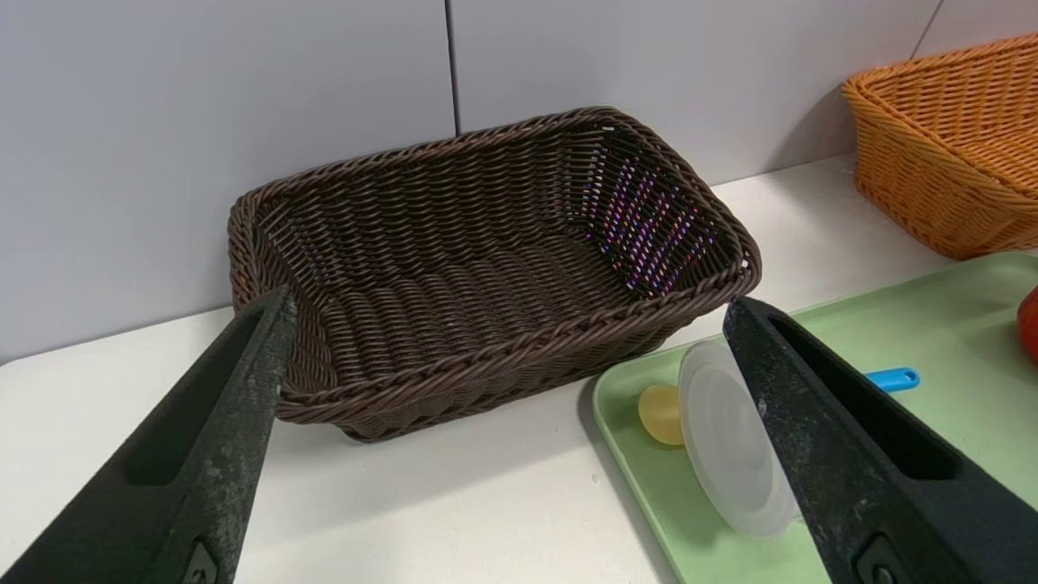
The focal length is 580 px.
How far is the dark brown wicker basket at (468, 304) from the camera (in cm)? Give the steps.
True size ~ 19.1 cm
Edges: (456, 136), (530, 395)
Size in pixels = sqrt((530 - 456)**2 + (395 - 136)**2) = 269 px
Depth = focal length * true size / size in pixels = 580 * 19.1 / 269 = 41.2 cm
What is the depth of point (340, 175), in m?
0.40
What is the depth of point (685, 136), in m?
0.48
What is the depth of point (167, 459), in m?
0.08
